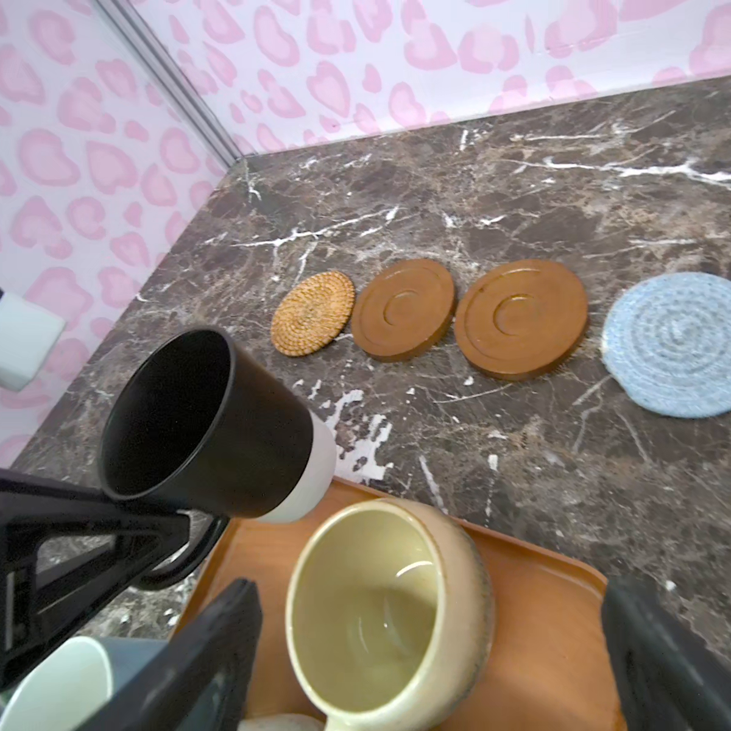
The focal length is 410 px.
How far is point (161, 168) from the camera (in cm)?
72.0
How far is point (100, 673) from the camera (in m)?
0.246
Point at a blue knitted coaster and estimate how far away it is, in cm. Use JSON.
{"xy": [689, 333], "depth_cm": 28.3}
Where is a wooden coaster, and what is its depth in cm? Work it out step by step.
Location: (522, 313)
Endpoints: (471, 362), (574, 274)
Apparent span = √((574 - 471)² + (362 - 274)²) = 135 px
Actual span ≈ 10.8 cm
Depth = focal length × actual span / apparent span = 410 × 10.8 / 135 = 32.8 cm
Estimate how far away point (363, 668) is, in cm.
21.4
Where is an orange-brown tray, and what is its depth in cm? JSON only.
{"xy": [547, 681], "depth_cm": 22.3}
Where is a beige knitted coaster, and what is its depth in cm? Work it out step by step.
Location: (311, 315)
Endpoints: (277, 349), (348, 278)
Apparent span = √((348 - 277)² + (349 - 278)²) = 100 px
Actual span ≈ 10.6 cm
Depth = focal length × actual span / apparent span = 410 × 10.6 / 100 = 43.5 cm
